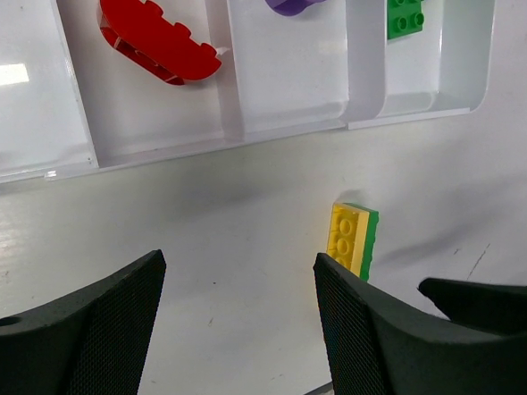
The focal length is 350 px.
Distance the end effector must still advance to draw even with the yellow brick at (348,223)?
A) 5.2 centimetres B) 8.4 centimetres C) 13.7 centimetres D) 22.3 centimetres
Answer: B
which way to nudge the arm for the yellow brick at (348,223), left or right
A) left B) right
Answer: B
